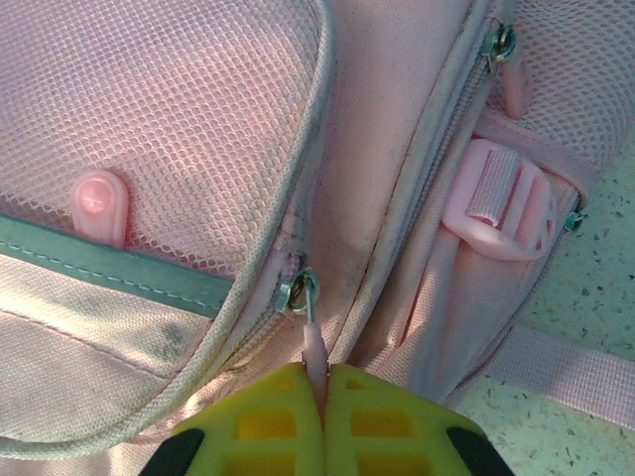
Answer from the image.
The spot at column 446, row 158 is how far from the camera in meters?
It's 0.109 m away.
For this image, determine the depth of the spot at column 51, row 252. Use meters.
Depth: 0.096 m.
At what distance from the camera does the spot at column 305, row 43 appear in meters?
Around 0.098 m.
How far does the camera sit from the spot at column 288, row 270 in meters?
It's about 0.096 m away.
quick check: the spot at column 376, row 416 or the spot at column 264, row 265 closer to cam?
the spot at column 376, row 416
